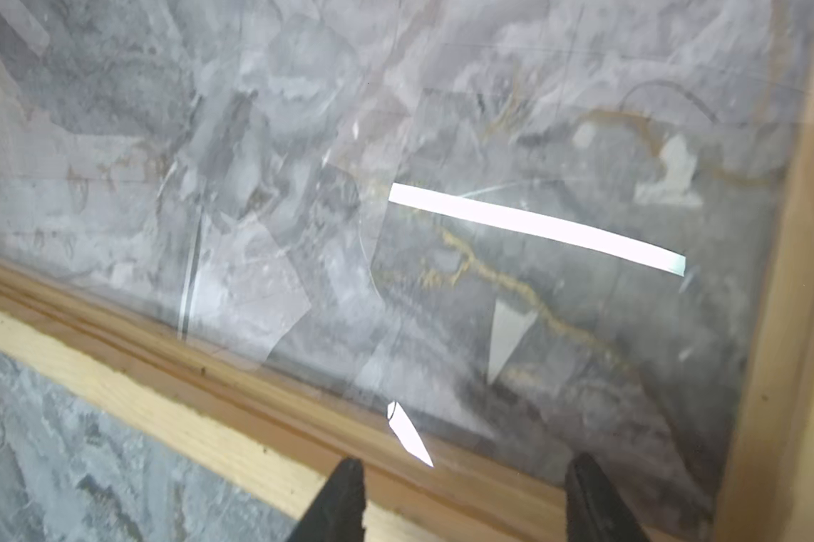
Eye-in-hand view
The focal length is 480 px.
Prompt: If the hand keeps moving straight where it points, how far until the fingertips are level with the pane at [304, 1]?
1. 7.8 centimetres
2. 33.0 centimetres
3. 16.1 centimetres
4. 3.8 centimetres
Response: 1

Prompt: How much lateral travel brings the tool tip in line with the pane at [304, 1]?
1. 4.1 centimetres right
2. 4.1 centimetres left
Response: 2

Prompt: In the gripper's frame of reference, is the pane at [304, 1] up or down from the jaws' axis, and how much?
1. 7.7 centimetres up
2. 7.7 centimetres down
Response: 1

